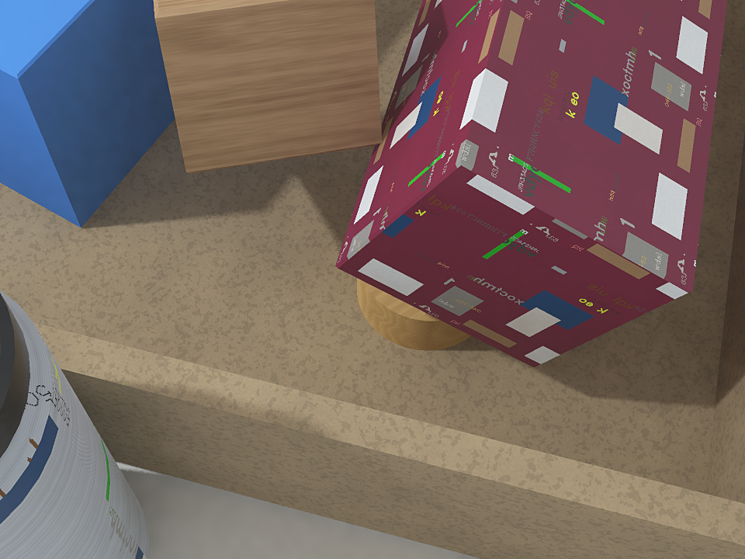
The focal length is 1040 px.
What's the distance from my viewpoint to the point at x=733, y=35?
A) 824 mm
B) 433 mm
B

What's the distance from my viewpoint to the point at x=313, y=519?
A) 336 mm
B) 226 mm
A

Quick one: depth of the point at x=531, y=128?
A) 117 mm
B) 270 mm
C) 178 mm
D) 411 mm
B

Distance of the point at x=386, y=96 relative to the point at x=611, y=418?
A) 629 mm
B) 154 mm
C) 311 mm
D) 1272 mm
B

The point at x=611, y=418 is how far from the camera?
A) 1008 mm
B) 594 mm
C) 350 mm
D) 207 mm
C

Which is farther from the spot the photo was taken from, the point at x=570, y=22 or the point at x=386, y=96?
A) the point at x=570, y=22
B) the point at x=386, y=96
B

